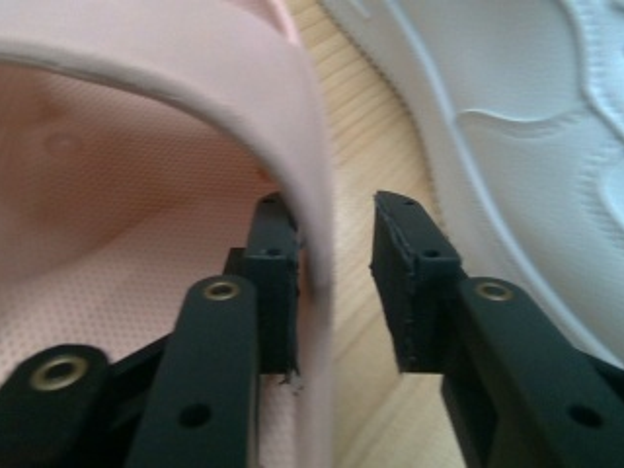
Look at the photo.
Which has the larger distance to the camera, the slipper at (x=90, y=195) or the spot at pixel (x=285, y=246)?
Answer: slipper at (x=90, y=195)
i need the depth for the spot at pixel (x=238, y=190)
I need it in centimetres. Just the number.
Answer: 14.7
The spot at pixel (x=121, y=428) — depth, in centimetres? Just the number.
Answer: 6.0
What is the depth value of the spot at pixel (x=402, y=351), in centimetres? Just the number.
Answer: 8.8
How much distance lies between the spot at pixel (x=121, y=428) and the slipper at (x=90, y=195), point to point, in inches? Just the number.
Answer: 3.5
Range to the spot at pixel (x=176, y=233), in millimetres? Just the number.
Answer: 134
